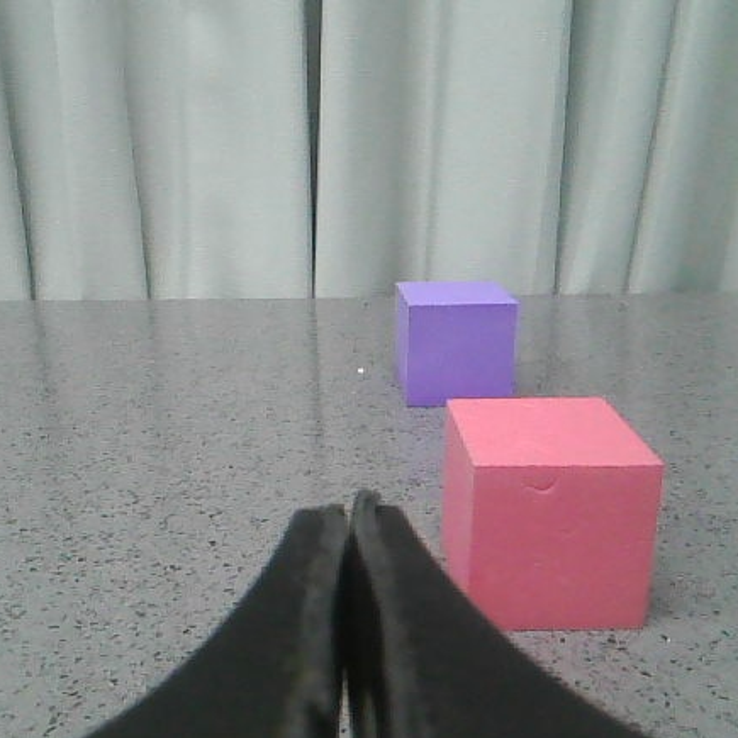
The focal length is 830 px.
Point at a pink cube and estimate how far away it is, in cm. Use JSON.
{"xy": [553, 482], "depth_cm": 25.9}
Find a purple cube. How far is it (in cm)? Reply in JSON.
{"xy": [455, 326], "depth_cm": 45.7}
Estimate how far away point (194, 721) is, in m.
0.07
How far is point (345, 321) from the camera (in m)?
0.66
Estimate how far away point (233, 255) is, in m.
0.72
